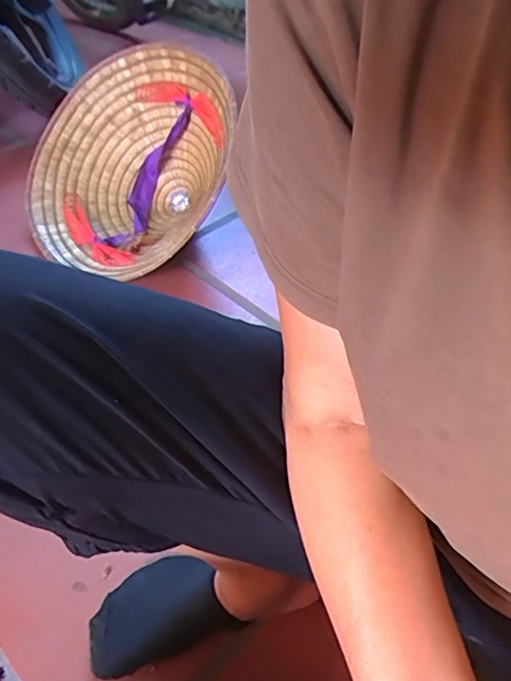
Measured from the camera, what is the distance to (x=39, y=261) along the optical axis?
0.948 feet

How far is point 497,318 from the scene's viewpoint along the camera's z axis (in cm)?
16.8

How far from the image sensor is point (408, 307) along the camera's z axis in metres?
0.19

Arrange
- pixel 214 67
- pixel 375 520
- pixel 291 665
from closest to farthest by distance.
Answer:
pixel 375 520, pixel 291 665, pixel 214 67

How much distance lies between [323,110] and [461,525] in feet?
0.58

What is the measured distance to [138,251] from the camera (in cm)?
89.9

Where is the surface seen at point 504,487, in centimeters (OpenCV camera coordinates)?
(8.5, 5.0, 18.6)

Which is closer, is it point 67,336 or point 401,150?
point 401,150

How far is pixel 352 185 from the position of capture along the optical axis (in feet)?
0.62

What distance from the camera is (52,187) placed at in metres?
0.95

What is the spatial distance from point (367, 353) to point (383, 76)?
95mm

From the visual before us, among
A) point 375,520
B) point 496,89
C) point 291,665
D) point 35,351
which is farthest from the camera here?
point 291,665

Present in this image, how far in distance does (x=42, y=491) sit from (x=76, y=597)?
338 millimetres

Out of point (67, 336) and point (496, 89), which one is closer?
point (496, 89)

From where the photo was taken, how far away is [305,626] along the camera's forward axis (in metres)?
0.54

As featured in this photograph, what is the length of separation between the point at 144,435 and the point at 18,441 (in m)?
0.06

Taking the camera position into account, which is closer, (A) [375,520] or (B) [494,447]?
(B) [494,447]

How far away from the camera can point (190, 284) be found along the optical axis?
0.89m

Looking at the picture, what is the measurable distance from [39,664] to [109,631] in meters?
0.07

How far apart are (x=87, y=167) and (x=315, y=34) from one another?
2.893ft

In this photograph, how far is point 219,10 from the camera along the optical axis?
174.5 centimetres

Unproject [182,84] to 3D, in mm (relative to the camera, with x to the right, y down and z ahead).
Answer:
(-117, -412, 877)

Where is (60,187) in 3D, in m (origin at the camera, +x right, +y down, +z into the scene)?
(-0.345, -0.271, 0.962)
